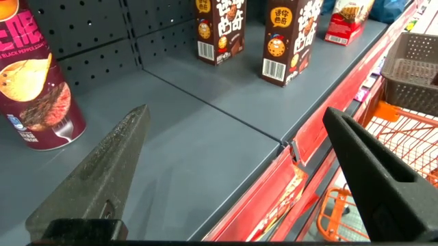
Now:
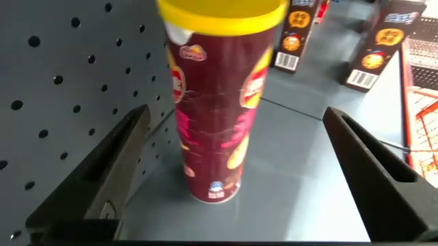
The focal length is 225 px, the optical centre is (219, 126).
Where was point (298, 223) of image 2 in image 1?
hidden
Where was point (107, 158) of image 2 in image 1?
on the gripper
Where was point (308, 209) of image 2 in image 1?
hidden
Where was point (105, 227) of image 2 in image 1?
on the gripper
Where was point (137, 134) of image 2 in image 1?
on the gripper
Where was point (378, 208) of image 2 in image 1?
on the gripper
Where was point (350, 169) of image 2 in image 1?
on the gripper
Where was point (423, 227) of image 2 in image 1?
on the gripper
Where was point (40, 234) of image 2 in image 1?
on the gripper
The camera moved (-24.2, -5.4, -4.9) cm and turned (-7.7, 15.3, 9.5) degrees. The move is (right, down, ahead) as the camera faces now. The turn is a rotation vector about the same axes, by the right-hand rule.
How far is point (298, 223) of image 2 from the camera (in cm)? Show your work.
Match in image 1: hidden, so can't triangulate
Depth ≈ 22.7 cm
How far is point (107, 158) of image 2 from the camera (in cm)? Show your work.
Match in image 1: it moves with the camera, so can't triangulate
Depth ≈ 8.8 cm
